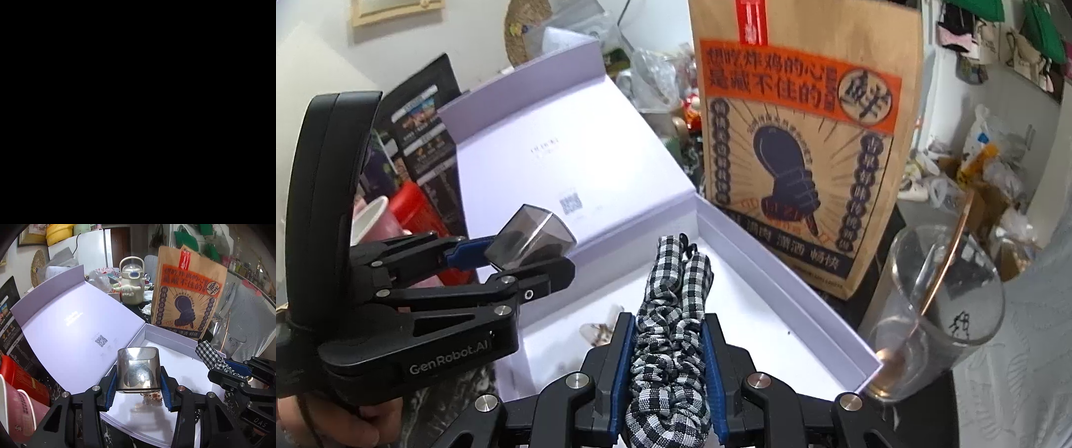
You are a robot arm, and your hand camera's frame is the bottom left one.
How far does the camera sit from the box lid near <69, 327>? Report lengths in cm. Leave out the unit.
17.5
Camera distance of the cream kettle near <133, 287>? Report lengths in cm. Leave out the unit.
34.0
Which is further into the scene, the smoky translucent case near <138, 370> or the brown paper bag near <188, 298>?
brown paper bag
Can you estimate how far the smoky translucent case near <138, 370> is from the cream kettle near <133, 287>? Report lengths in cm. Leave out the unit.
32.6
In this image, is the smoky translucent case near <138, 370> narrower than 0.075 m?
Yep.
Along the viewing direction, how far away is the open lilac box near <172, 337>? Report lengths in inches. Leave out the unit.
9.6
